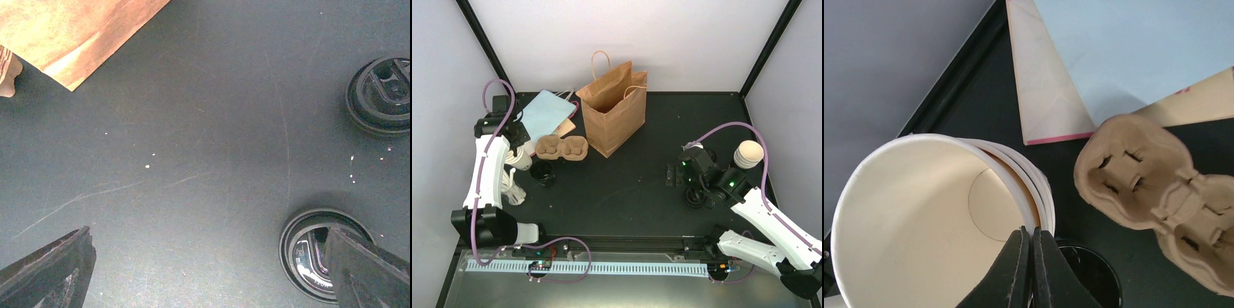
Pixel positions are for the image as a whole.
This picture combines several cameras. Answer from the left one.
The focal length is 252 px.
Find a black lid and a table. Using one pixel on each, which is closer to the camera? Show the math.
Black lid: at (307, 253), depth ~ 23.3 cm
Table: at (193, 128), depth ~ 32.7 cm
Comparison: 23.3 < 32.7
Answer: black lid
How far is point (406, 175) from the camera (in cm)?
27.1
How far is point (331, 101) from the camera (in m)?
0.30
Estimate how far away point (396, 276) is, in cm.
6.0
